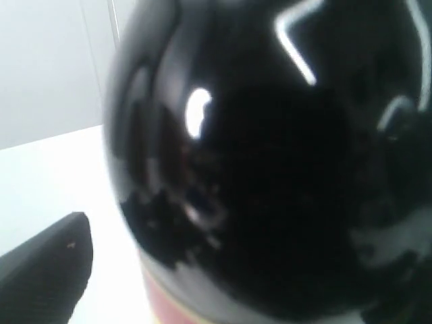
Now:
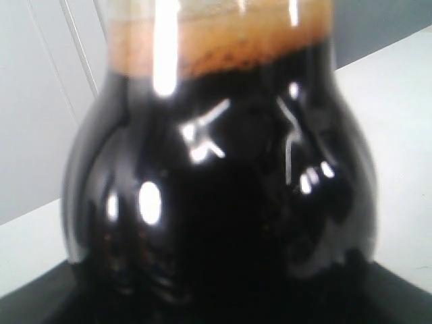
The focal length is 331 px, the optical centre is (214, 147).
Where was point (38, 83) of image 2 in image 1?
[61, 21]
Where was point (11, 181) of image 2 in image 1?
[20, 115]
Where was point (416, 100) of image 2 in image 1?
out of view
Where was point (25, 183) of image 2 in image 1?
[34, 120]
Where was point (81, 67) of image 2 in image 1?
[106, 12]
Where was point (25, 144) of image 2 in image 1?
[40, 80]
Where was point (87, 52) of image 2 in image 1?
out of view
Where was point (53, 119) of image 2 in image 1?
[70, 60]
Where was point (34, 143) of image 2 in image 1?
[48, 81]
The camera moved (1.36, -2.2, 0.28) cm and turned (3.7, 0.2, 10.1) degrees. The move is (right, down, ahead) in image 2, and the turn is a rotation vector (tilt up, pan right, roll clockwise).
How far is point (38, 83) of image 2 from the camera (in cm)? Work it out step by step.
Match in image 1: (61, 21)
Lens distortion: small
Without the rotation = (61, 21) rotated by (-3.7, -0.2, -10.1) degrees = (45, 73)
Parallax in y = 73 - 83 = -10 px
Pixels from centre = 73 - 147 = -74 px
Depth = (focal length * move down - pixels from centre * move ahead) / parallax = (331 * (-2.2) - (-74) * 0.28) / (-10) = (-728.2 - (-20.72)) / (-10) = -707.48 / (-10) = 70.7 cm
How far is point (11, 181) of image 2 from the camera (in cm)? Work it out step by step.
Match in image 1: (20, 115)
Lens distortion: small
Without the rotation = (20, 115) rotated by (-3.7, -0.2, -10.1) degrees = (18, 171)
Parallax in y = 171 - 181 = -10 px
Pixels from centre = 171 - 147 = 24 px
Depth = (focal length * move down - pixels from centre * move ahead) / parallax = (331 * (-2.2) - 24 * 0.28) / (-10) = (-728.2 - 6.72) / (-10) = -734.92 / (-10) = 73.5 cm
